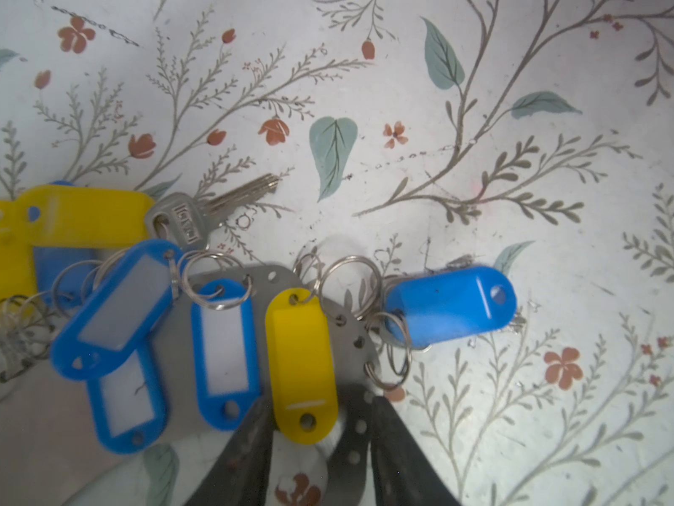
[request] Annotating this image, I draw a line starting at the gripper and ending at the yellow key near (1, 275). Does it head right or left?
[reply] left
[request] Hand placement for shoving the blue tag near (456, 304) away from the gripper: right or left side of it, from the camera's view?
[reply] left
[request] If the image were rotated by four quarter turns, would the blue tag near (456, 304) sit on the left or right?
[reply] right
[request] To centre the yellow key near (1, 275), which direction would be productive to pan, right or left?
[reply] left
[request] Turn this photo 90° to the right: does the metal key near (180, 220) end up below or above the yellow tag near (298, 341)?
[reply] above
